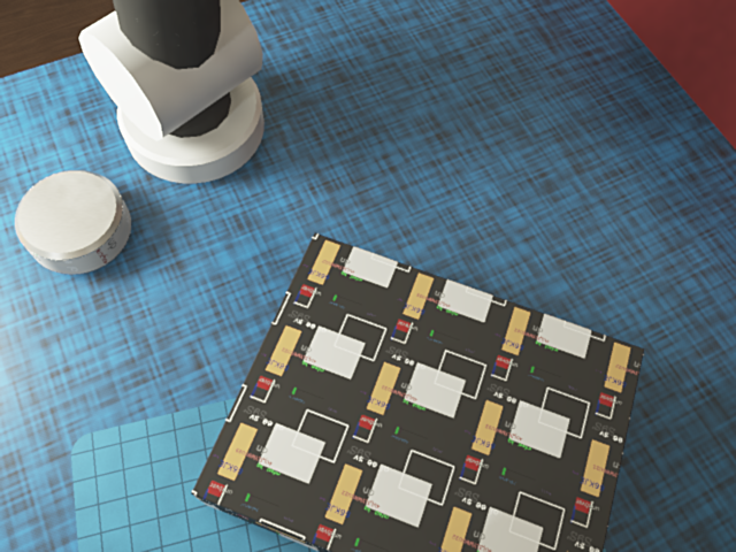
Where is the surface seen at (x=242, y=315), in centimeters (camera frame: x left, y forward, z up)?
(10.3, 55.4, -3.2)

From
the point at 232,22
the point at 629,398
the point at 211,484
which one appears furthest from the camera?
the point at 232,22

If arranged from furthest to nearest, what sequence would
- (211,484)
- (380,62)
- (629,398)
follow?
(380,62) → (629,398) → (211,484)

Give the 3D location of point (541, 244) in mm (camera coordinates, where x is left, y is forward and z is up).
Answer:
(-152, 595, 28)

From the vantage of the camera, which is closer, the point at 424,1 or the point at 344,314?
the point at 344,314

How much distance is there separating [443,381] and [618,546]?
0.579ft

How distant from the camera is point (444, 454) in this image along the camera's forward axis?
0.454m

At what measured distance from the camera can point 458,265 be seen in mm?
582

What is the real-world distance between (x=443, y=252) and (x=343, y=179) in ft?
0.373

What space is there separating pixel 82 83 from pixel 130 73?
197 millimetres

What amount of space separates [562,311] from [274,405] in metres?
0.257

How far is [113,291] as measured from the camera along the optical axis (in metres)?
0.559

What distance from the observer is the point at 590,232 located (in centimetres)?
60.2

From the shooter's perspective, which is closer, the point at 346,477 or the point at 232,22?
the point at 346,477

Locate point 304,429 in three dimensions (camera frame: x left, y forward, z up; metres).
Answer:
(0.043, 0.457, -0.104)

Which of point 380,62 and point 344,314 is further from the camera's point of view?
point 380,62

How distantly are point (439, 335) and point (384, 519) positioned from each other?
133 mm

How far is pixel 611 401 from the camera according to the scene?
1.557 ft

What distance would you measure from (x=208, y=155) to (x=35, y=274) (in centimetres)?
17.4

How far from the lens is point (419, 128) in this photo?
0.644 metres

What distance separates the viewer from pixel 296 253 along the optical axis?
1.905 feet

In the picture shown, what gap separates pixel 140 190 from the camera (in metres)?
0.601

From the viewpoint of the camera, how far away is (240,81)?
56.0 cm
